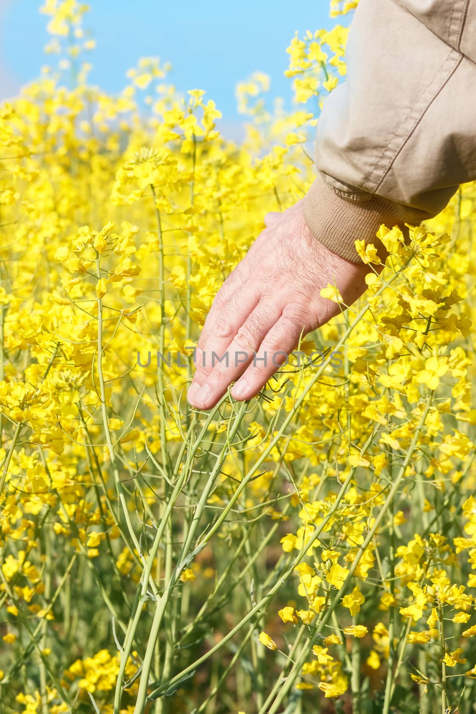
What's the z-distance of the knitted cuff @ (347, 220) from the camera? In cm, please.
About 79.9 centimetres
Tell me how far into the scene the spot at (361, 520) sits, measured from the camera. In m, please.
About 0.868 metres
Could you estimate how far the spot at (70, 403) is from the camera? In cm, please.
About 86.4 centimetres
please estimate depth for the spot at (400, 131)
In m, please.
About 0.740 metres
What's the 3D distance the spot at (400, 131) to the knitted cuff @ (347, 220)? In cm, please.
About 9.1 centimetres
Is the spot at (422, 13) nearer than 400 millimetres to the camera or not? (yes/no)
No
